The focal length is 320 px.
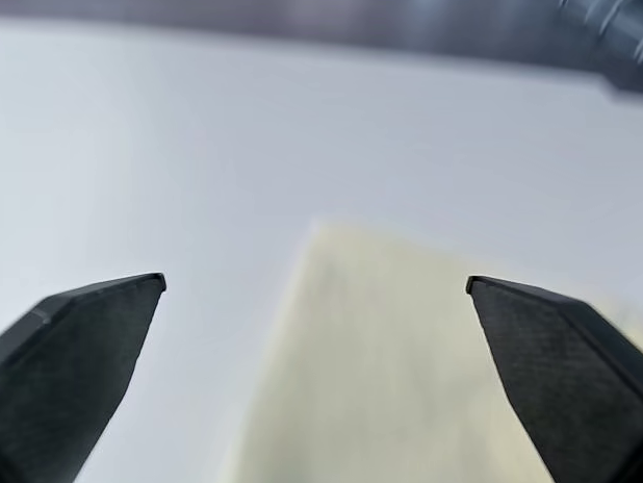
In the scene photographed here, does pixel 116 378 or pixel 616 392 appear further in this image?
pixel 116 378

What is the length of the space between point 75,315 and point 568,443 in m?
0.10

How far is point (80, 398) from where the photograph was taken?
0.07 meters

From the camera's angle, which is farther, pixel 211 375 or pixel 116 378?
pixel 211 375

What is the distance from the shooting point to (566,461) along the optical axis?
0.06 metres

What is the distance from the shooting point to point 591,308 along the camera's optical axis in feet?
0.21

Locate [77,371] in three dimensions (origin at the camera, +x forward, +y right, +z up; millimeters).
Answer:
(64, -51, -27)

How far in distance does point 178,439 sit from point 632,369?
0.13 meters

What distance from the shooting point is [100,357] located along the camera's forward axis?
71 mm

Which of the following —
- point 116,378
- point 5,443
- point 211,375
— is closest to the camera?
point 5,443

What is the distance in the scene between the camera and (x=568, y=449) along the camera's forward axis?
0.193 ft

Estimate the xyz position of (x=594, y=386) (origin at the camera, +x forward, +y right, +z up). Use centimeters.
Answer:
(5.5, 4.9, -2.6)

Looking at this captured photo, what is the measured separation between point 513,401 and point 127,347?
99 mm

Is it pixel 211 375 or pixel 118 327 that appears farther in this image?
pixel 211 375

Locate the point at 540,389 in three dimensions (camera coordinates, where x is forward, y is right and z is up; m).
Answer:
(0.067, 0.048, -0.032)

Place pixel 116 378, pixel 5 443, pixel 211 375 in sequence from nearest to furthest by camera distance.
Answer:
pixel 5 443
pixel 116 378
pixel 211 375

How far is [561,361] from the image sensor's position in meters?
0.06

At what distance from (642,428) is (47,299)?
0.12 m

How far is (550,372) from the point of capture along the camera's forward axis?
0.07 m

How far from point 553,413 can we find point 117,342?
3.97 inches

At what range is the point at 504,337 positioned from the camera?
0.08 meters

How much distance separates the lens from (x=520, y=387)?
73 millimetres

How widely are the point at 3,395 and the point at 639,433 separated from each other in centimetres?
10.3
